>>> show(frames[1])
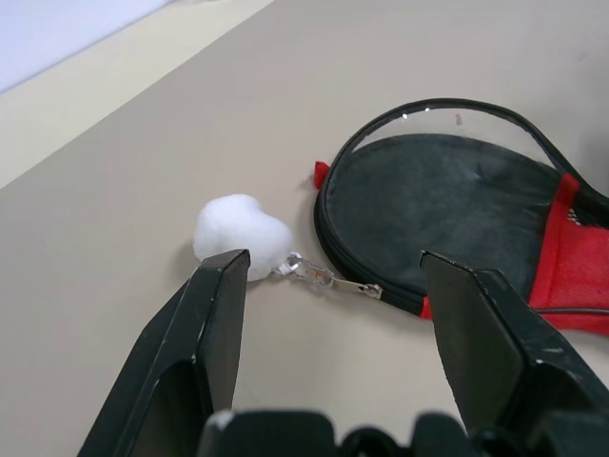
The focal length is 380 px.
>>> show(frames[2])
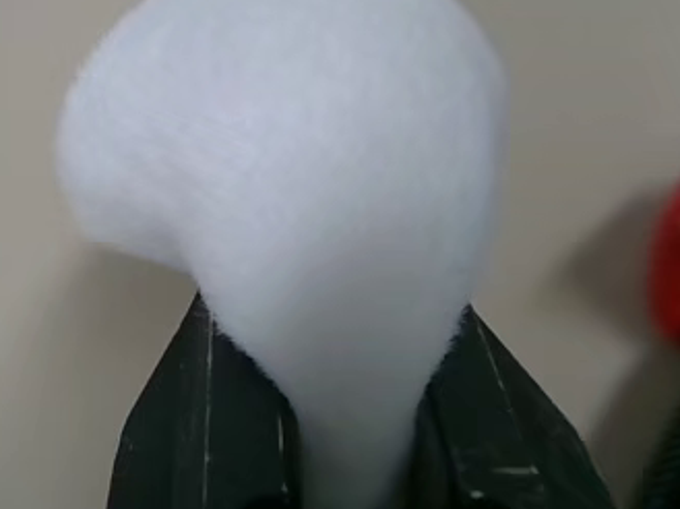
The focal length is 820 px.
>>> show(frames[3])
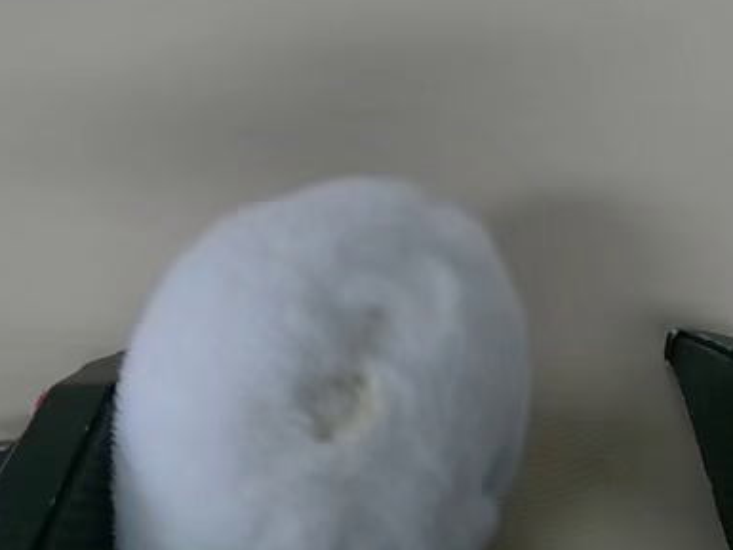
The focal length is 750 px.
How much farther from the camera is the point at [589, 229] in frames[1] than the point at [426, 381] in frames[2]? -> 14.0 centimeters
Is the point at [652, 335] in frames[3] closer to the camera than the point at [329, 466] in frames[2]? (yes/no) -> No
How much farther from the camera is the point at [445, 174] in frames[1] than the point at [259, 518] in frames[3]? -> 18.8 centimeters
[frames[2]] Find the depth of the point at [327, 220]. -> 6.4 centimeters
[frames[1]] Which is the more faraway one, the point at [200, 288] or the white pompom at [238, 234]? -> The white pompom at [238, 234]
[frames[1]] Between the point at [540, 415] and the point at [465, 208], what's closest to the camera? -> The point at [540, 415]
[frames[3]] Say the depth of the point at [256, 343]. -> 6.7 centimeters
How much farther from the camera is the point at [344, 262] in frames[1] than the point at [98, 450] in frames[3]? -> 14.1 centimeters
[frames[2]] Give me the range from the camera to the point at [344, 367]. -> 6.6 centimeters
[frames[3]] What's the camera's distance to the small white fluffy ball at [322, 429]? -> 6.7 centimeters
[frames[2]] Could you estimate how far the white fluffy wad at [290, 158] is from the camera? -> 6.4 centimeters
